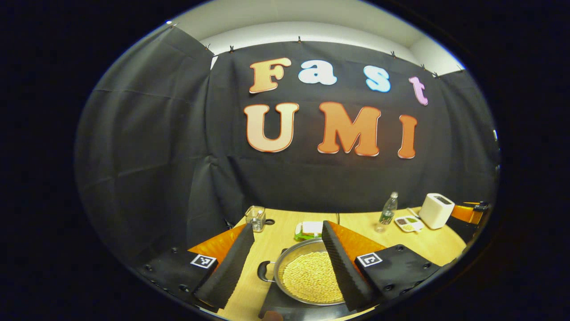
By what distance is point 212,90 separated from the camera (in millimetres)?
771

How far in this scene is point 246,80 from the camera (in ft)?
2.559

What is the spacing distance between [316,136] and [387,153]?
44.1 centimetres

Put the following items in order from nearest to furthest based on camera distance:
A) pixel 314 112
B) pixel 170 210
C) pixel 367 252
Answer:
pixel 367 252, pixel 170 210, pixel 314 112

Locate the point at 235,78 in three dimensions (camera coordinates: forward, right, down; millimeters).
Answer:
(792, -343, -666)

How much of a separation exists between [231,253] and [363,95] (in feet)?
3.039

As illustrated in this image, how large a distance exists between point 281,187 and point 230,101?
70.3 centimetres

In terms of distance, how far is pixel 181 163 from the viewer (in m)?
0.559

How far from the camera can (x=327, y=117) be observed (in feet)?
2.334

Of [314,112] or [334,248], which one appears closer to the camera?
[334,248]

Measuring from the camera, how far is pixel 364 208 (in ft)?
2.379

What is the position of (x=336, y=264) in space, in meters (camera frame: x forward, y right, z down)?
(0.072, 0.038, 0.084)

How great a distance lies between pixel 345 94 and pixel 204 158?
904mm

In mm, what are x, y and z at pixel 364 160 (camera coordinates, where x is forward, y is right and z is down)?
(697, 441, -11)

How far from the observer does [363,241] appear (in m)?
0.083

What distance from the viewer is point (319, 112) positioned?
71.7cm

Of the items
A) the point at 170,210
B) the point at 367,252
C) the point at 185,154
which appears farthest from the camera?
the point at 185,154

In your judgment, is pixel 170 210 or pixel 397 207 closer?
pixel 170 210

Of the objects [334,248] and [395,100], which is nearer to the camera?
[334,248]

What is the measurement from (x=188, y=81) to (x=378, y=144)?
120.5 centimetres

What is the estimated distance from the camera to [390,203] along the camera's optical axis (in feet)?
1.532

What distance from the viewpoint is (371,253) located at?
0.061 m

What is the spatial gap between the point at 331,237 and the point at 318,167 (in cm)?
66.6
